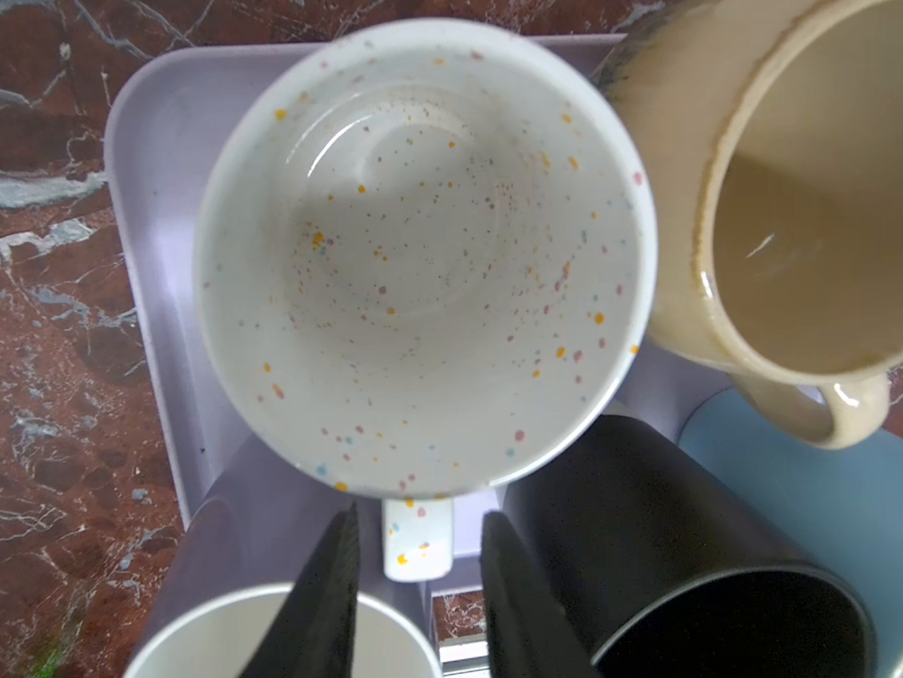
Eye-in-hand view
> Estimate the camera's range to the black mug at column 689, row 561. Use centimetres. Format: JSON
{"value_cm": 11.1}
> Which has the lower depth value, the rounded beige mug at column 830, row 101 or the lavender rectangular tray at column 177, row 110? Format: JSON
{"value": "rounded beige mug"}
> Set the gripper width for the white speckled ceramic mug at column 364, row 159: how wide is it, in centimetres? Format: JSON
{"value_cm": 8.8}
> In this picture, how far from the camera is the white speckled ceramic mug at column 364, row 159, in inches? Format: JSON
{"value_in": 5.1}
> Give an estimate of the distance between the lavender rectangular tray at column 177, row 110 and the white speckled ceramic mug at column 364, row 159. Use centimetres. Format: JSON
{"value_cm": 7.7}
